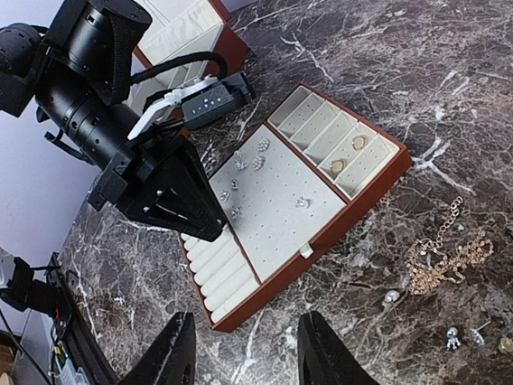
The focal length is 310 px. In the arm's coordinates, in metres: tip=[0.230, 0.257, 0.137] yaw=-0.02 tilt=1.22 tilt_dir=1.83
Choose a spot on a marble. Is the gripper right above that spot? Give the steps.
Marble: pixel (423, 41)
Going straight down, the gripper lands at: (365, 343)
Gap right in the image ≈ 0.134 m
Gap up in the image ≈ 0.249 m
Image right, in the arm's axes = (cos(yaw), sin(yaw)) = (cos(-0.02), sin(-0.02)) = (1.000, -0.020)
Image up, in the arm's axes = (-sin(yaw), cos(yaw)) = (0.020, 1.000)
Move = gap right × image right + gap up × image up = 0.134 × (1.000, -0.020) + 0.249 × (0.020, 1.000) = (0.139, 0.246) m
New position = tip + move = (0.230, 0.257) + (0.139, 0.246) = (0.369, 0.503) m
Length of the move = √(0.139² + 0.246²) = 0.283 m
Lined up (within 0.02 m)? 0.283 ≥ 0.02, so no
